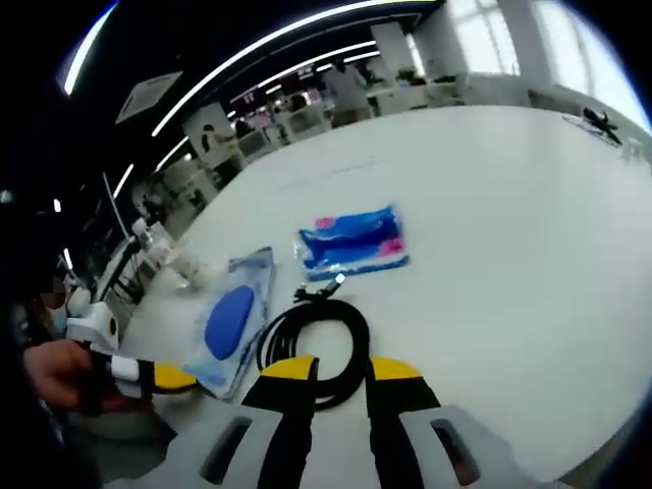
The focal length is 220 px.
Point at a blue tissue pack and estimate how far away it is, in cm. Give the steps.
Position in the image: (357, 243)
Edge pixels: (296, 254), (401, 235)
Size in the image = sqrt((401 - 296)^2 + (254 - 235)^2) = 107 px
True size: about 13.6 cm
Distance from the camera = focal length * true size / size in the image = 220 * 13.6 / 107 = 28.0 cm
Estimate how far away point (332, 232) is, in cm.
27.8
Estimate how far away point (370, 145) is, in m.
0.567
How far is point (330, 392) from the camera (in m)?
0.156
